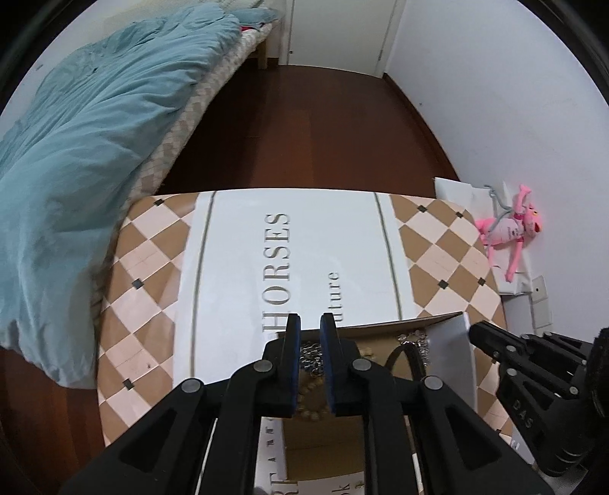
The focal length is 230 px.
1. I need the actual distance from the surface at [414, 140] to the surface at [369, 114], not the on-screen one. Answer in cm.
32.5
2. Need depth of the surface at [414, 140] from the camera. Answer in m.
1.168
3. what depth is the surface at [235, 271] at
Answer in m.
0.246
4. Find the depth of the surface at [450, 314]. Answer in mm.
183
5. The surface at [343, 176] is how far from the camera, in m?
0.950
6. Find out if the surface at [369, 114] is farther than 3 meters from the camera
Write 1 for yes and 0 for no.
0
